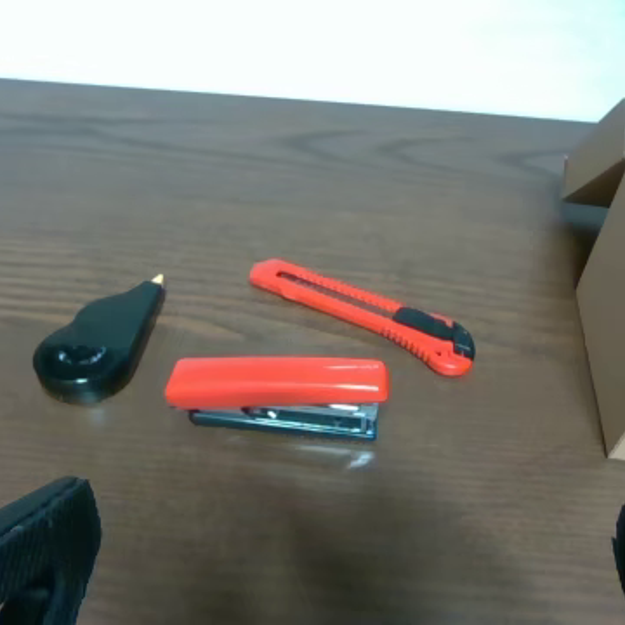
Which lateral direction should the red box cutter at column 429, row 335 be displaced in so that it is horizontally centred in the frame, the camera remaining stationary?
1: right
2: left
2
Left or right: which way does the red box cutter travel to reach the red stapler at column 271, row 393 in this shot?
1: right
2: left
2
